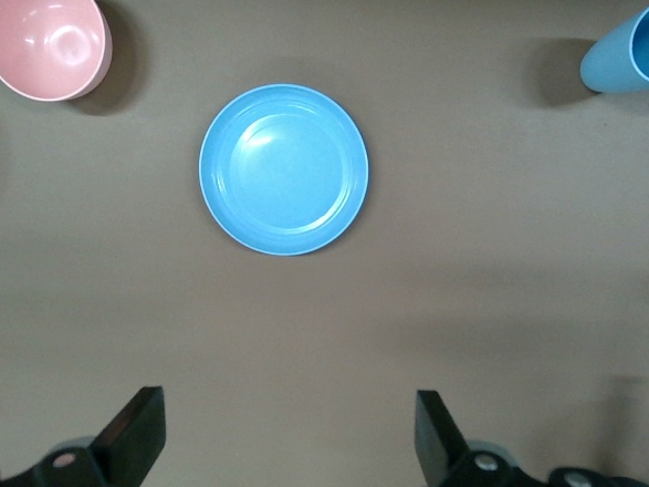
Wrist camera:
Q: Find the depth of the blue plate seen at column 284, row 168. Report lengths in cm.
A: 52.0 cm.
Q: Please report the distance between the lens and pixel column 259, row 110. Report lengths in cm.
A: 50.4 cm.
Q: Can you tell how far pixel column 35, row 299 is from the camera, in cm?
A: 55.8 cm.
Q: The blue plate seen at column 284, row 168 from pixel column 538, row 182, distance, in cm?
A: 31.2 cm.
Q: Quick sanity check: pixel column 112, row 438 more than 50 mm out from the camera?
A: Yes.
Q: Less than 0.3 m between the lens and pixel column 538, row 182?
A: No.
